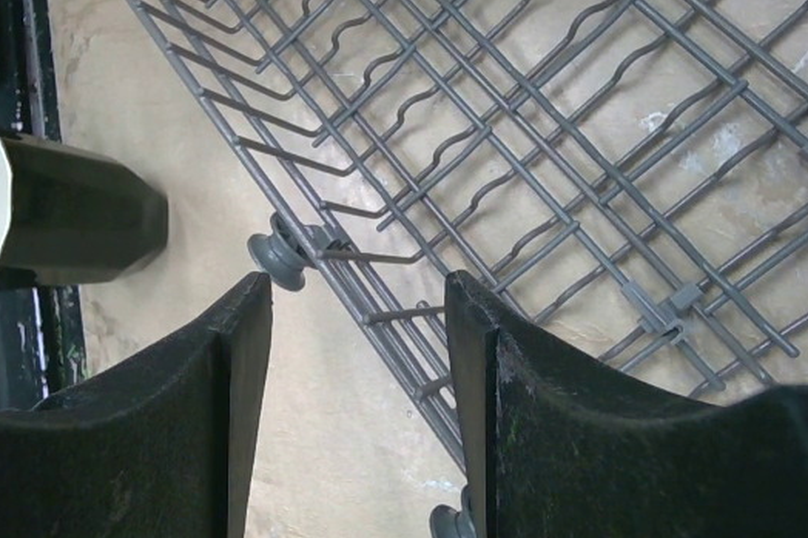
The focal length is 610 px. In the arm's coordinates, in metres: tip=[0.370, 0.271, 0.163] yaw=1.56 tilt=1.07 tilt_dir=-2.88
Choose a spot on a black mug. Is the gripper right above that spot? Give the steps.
Black mug: at (17, 210)
Going straight down, the gripper lands at: (504, 284)
Offset right in the image ≈ -0.199 m
Offset up in the image ≈ 0.035 m
Image right, in the arm's axes = (cos(yaw), sin(yaw)) = (cos(1.56), sin(1.56)) = (0.011, 1.000)
Image up, in the arm's axes = (-sin(yaw), cos(yaw)) = (-1.000, 0.011)
Move = offset right · image right + offset up · image up = -0.199 · (0.011, 1.000) + 0.035 · (-1.000, 0.011) = (-0.037, -0.199) m
New position = tip + move = (0.370, 0.271) + (-0.037, -0.199) = (0.333, 0.072) m
Distance to move = √((-0.037)² + (-0.199)²) = 0.202 m
Lined up (within 0.02 m)? 0.202 ≥ 0.02, so no
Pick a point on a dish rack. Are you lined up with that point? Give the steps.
Dish rack: at (497, 59)
Going straight down, the gripper lands at: (504, 284)
Offset right in the image ≈ 0.001 m
Offset up in the image ≈ 0.106 m
Image right, in the arm's axes = (cos(yaw), sin(yaw)) = (cos(1.56), sin(1.56)) = (0.011, 1.000)
Image up, in the arm's axes = (-sin(yaw), cos(yaw)) = (-1.000, 0.011)
Move = offset right · image right + offset up · image up = 0.001 · (0.011, 1.000) + 0.106 · (-1.000, 0.011) = (-0.106, 0.002) m
New position = tip + move = (0.370, 0.271) + (-0.106, 0.002) = (0.264, 0.273) m
Distance to move = √((-0.106)² + 0.002²) = 0.106 m
Lined up (within 0.02 m)? 0.106 ≥ 0.02, so no
